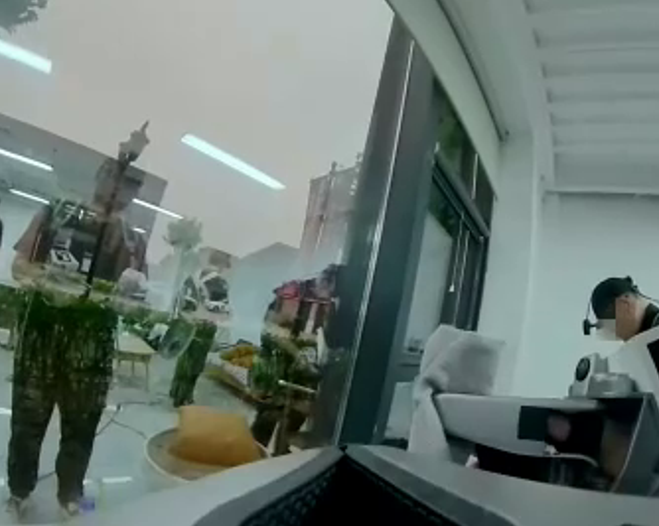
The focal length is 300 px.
[request] How far away from the viewer does point (93, 223) sit?
[reply] 0.54 metres
[request] Of the two, point (547, 365) and point (243, 93), which one is farther back?
[reply] point (547, 365)
[request] Compared with point (342, 105), is point (527, 312) farther from the camera?
[reply] yes
[request] Tell me the distance from the viewpoint to point (490, 62).
[reply] 1.28 metres
